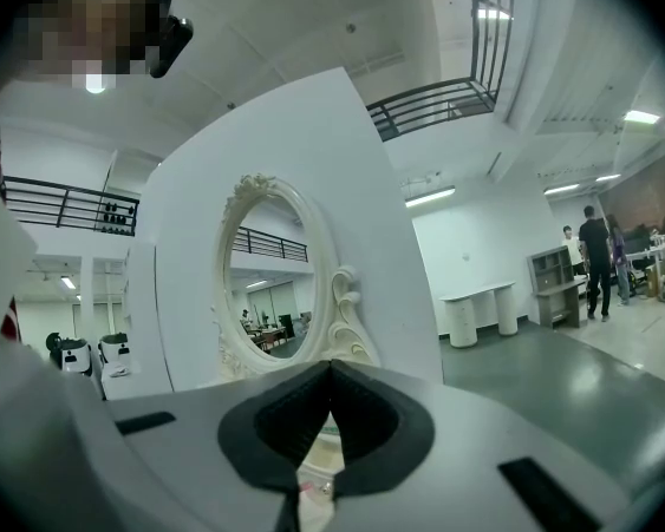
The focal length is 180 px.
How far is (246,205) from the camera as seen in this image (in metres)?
0.618

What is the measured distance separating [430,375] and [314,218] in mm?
483

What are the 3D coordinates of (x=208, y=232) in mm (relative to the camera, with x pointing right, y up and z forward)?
(-552, 153, 700)

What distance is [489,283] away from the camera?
230.5 cm

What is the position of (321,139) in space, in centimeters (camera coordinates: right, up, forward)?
(-3.4, 40.6, 50.9)

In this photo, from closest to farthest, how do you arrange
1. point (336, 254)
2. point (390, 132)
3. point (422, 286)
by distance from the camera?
point (422, 286) < point (336, 254) < point (390, 132)

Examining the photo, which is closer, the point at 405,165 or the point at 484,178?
the point at 405,165

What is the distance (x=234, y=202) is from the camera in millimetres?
606

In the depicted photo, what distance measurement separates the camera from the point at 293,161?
0.540 m

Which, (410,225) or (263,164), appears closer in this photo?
(410,225)

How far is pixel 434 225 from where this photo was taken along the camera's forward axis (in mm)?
2744

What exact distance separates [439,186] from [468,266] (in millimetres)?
1386

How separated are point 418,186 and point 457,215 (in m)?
0.833

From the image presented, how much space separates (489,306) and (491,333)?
446 mm

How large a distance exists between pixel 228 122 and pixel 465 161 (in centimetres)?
285.7

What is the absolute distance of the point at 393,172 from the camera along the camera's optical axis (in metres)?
0.422

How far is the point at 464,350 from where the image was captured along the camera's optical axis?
2.051 meters

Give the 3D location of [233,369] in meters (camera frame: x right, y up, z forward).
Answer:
(-0.386, -0.399, 0.575)

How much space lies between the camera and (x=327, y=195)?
0.479m

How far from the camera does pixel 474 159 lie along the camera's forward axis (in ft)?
6.460

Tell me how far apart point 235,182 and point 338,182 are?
1.532ft

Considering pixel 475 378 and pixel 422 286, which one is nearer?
pixel 422 286

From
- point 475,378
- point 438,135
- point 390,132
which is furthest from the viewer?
point 390,132
